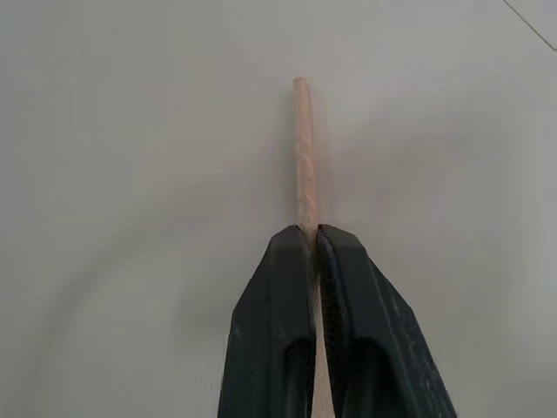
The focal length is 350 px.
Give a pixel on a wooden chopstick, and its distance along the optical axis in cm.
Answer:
(303, 148), 10.3 cm

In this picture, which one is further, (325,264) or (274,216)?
(274,216)

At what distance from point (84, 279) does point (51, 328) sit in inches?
0.67

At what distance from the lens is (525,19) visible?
0.123 metres

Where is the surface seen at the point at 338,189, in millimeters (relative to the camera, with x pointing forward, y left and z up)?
(107, -19, 7)

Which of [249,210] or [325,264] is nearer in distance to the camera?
[325,264]

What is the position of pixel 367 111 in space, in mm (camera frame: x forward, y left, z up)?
(111, -29, 33)

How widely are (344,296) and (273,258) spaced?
17 millimetres

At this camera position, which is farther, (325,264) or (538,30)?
(538,30)

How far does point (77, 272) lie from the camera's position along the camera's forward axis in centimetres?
10.4

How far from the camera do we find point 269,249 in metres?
0.077

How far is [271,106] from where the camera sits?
112 mm

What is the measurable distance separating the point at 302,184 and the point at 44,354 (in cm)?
9.1

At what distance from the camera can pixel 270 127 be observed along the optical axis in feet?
0.364

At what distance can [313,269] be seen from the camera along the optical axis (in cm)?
8.6

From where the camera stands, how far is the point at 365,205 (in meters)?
0.107

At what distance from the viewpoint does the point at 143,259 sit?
10.4cm

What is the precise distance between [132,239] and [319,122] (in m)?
0.069
